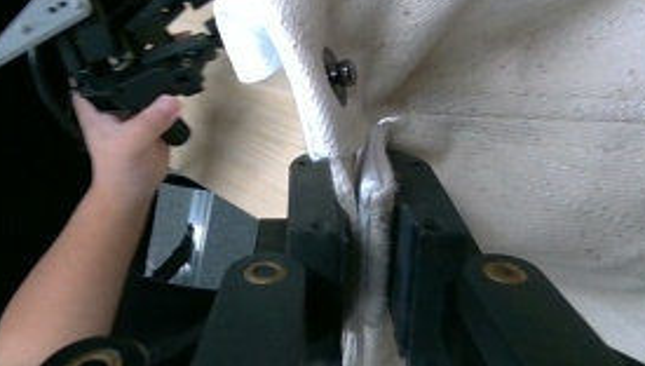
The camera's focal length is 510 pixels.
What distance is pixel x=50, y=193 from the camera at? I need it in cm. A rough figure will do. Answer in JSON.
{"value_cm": 112}

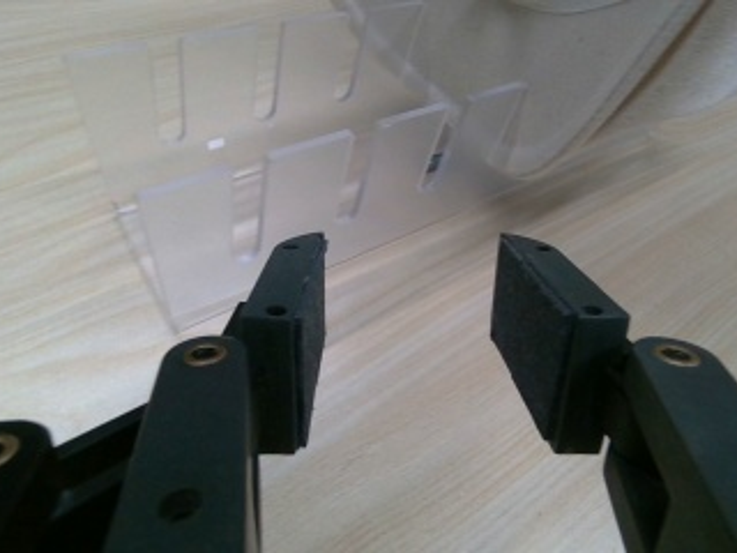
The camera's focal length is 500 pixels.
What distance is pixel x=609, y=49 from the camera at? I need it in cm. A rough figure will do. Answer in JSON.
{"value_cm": 14}

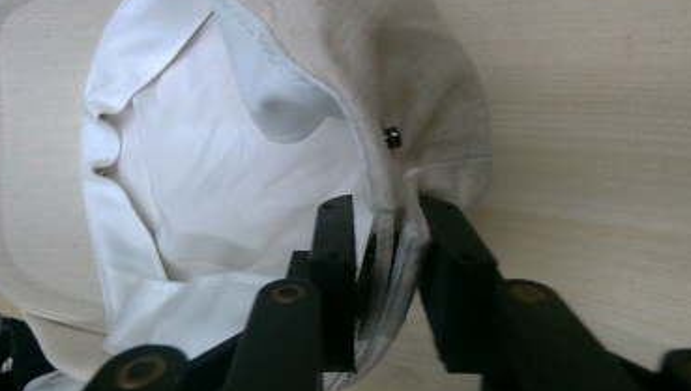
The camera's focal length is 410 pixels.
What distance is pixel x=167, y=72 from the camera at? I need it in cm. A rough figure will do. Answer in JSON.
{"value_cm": 21}

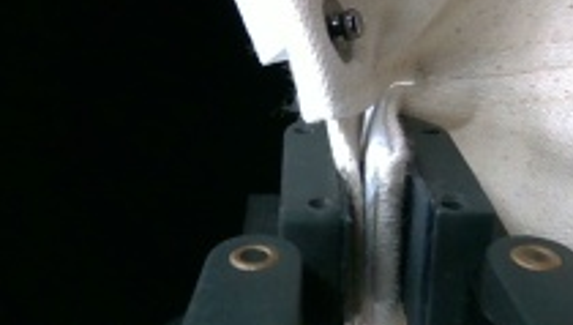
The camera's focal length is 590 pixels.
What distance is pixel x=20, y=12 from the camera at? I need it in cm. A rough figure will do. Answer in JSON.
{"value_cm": 100}

